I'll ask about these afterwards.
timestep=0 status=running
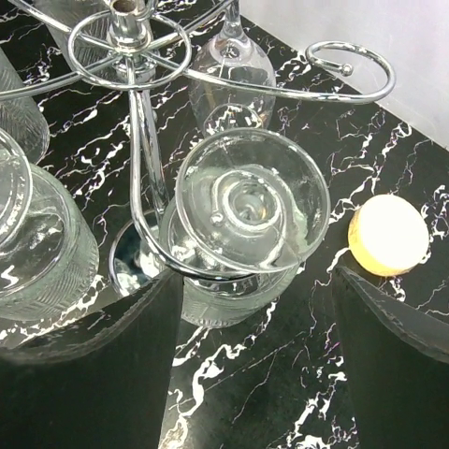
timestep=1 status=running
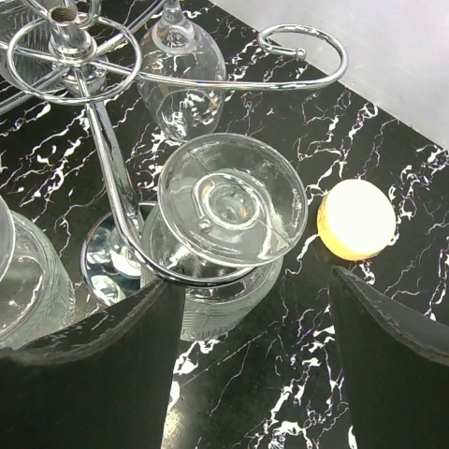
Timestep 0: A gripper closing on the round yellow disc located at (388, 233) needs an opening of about 110 mm.
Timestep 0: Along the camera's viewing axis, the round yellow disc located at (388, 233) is 485 mm out.
